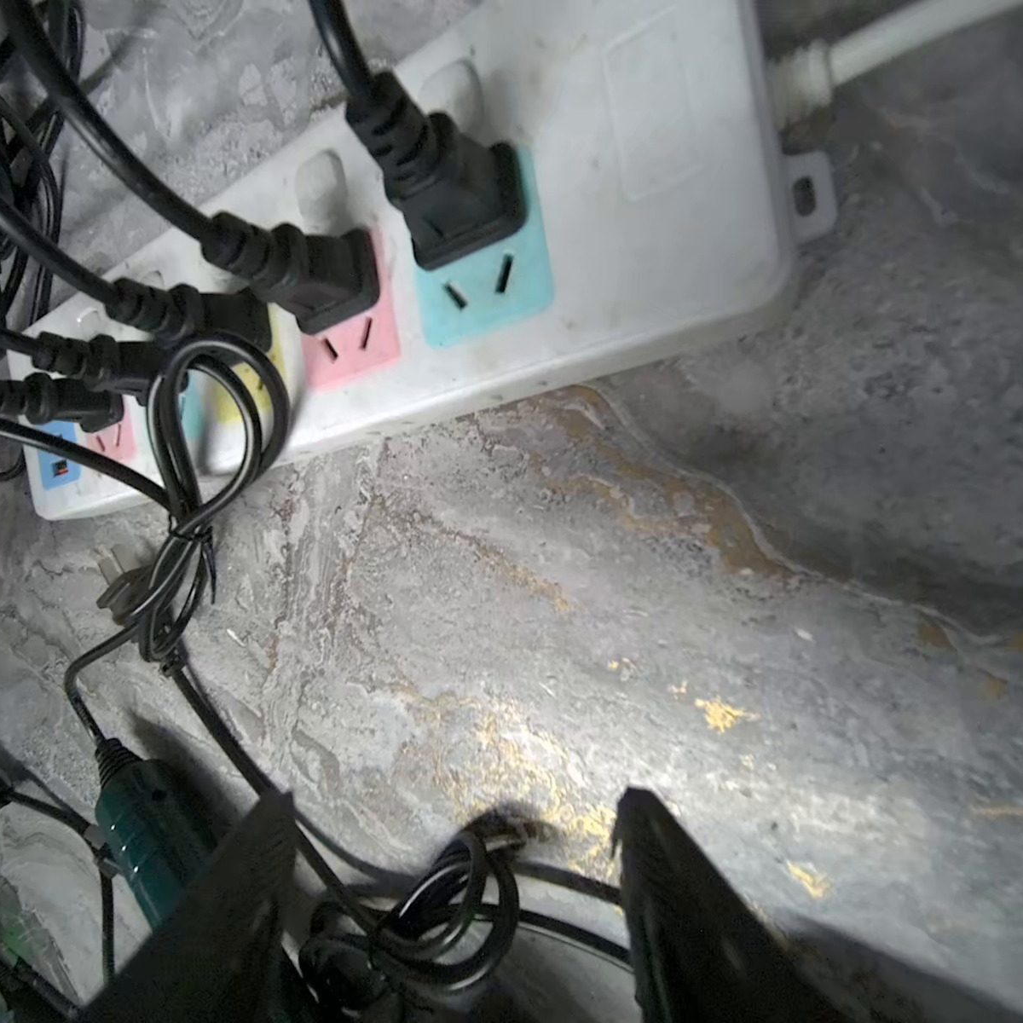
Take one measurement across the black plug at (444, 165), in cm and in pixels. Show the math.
True size ≈ 3.2 cm
Edge pixels: (412, 99), (484, 245)
Apparent size = sqrt((484 - 412)^2 + (245 - 99)^2) = 163 px
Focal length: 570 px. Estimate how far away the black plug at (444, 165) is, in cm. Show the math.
Distance from the camera = focal length * true size / apparent size = 570 * 3.2 / 163 = 11.2 cm
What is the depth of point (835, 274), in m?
0.121
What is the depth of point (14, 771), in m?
0.367
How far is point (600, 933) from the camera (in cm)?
16.5
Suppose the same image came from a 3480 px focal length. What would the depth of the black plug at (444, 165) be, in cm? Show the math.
Distance from the camera = focal length * true size / apparent size = 3480 * 3.2 / 163 = 68.3 cm
